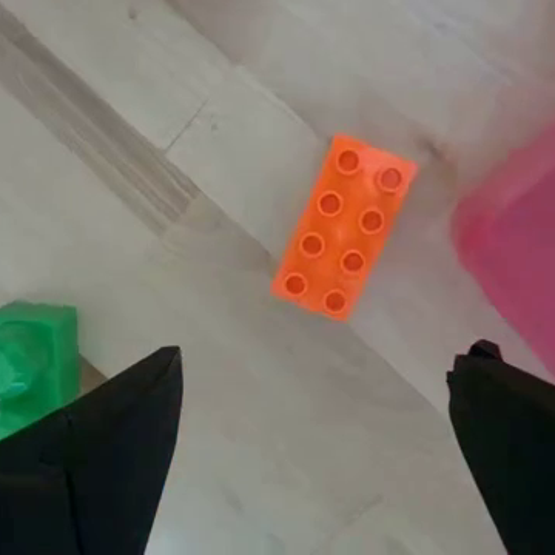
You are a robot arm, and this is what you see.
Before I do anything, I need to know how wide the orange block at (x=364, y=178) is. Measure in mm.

31 mm

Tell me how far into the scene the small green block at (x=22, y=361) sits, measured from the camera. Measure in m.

0.194 m

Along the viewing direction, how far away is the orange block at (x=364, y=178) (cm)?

17.6 cm

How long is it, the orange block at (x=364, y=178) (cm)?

6.2 cm

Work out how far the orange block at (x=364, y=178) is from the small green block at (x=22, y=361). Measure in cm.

14.7 cm

